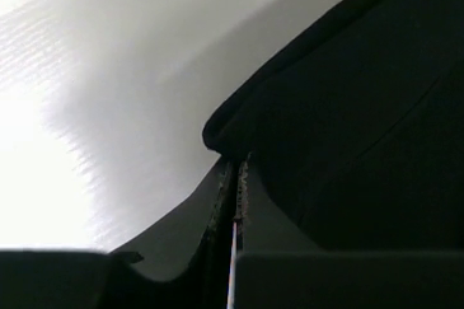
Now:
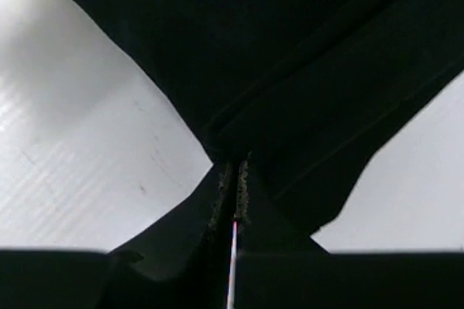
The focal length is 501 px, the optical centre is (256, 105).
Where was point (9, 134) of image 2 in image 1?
out of view
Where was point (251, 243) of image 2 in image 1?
on the gripper
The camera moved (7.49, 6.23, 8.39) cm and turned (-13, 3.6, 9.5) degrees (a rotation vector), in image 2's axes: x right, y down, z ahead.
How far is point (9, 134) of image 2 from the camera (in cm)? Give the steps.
Match in image 1: out of view, so can't triangulate
Estimated depth ≈ 22.1 cm
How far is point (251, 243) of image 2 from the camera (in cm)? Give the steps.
Match in image 1: it moves with the camera, so can't triangulate
Estimated depth ≈ 8.1 cm
